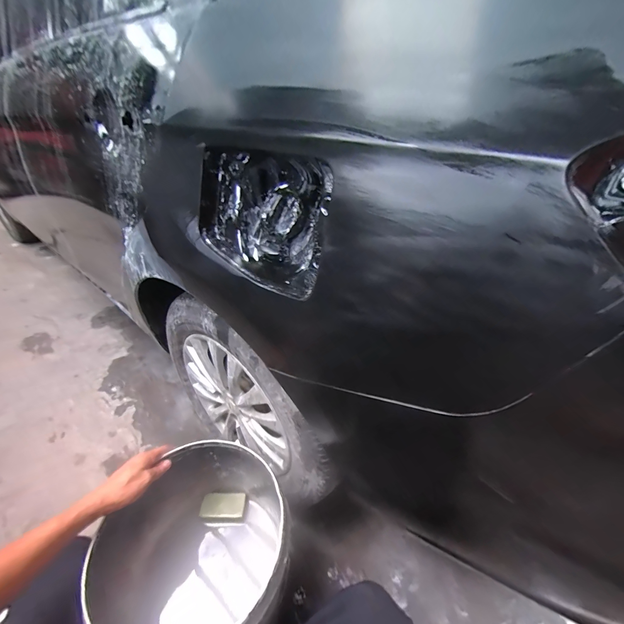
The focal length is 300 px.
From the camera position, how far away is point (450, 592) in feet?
2.30

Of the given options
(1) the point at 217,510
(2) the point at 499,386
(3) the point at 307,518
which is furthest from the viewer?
(3) the point at 307,518

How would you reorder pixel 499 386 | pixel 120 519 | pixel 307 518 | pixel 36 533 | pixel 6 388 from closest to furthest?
pixel 499 386 → pixel 36 533 → pixel 120 519 → pixel 307 518 → pixel 6 388

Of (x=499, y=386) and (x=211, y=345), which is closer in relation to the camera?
(x=499, y=386)

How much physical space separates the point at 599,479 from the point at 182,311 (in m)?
0.72

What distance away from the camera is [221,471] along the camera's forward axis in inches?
26.10

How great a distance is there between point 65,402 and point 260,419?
0.94 m

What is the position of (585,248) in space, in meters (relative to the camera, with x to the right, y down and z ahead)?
(0.196, -0.045, 0.216)

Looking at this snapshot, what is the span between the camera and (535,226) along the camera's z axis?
9.02 inches

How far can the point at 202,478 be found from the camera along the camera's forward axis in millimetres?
661

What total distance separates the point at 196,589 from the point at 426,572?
0.68m

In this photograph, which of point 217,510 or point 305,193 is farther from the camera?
point 217,510

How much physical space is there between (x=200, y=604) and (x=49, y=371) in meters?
1.03

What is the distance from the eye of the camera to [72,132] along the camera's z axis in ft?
1.92

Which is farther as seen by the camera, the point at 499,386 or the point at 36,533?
the point at 36,533

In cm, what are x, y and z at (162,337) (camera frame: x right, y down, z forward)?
(-45.1, 7.6, 90.9)

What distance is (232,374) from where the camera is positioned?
0.66m

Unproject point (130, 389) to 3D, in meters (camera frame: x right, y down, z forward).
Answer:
(-0.709, 0.304, 1.175)

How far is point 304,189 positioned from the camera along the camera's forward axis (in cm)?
42.8

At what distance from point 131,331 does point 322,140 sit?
57.12 inches

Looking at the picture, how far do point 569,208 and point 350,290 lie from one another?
193 mm

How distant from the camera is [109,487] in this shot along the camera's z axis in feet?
1.62

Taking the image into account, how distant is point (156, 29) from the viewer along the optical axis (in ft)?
1.80
